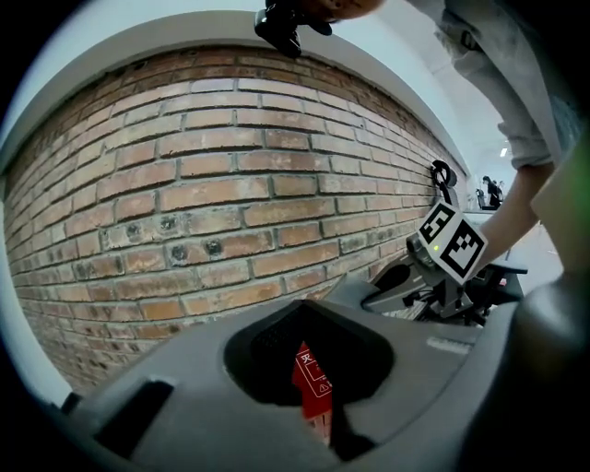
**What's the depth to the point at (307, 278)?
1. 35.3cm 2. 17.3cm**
1

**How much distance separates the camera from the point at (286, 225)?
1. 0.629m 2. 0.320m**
2

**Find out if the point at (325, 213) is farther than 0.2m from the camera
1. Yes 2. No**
1

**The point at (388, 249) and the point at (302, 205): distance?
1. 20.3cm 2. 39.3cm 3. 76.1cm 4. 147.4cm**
2

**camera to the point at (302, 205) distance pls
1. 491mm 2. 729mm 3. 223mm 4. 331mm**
4

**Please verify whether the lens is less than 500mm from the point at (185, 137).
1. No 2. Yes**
2

